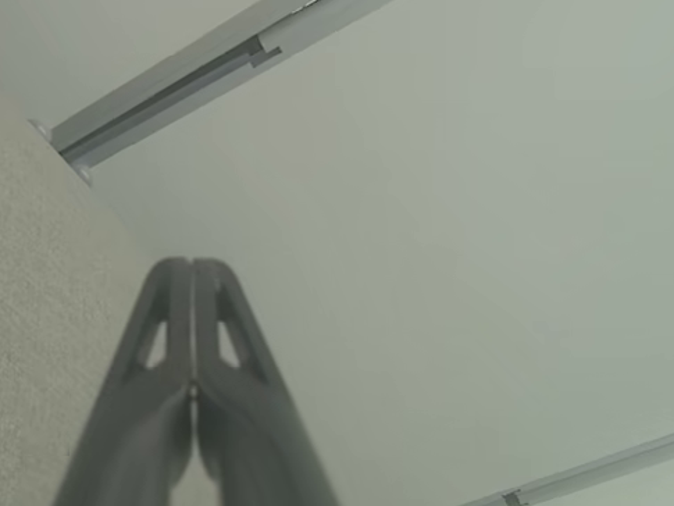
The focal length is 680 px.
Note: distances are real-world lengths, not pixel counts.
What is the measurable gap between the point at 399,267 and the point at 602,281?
0.30 m

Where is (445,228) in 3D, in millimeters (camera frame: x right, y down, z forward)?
(138, -33, 929)

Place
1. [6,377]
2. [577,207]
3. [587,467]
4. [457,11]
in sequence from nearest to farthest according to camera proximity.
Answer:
[6,377], [457,11], [577,207], [587,467]

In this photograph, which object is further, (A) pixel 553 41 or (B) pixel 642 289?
(B) pixel 642 289

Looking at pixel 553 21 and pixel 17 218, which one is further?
pixel 553 21

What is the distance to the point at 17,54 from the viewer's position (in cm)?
65.6

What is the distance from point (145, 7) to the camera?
2.175 ft

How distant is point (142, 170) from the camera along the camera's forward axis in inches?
30.85

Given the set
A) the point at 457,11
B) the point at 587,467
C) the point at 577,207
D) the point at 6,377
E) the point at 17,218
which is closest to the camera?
the point at 6,377

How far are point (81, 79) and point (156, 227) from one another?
8.46 inches

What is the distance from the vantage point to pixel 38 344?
0.28 m

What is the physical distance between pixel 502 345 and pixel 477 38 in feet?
1.59

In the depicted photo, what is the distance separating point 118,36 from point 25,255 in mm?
435

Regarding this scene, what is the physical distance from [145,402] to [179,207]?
30.33 inches

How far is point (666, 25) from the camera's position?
821mm

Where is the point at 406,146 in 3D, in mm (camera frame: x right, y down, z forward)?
(82, -128, 844)

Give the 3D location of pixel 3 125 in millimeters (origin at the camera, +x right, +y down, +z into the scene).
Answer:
(-187, -72, 358)

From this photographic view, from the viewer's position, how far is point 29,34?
2.123ft

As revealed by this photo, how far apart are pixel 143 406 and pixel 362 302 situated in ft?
2.95

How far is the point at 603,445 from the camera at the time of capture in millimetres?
1270

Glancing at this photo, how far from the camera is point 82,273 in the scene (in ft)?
1.17

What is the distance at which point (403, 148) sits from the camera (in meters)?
0.84

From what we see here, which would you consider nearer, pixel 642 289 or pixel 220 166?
pixel 220 166
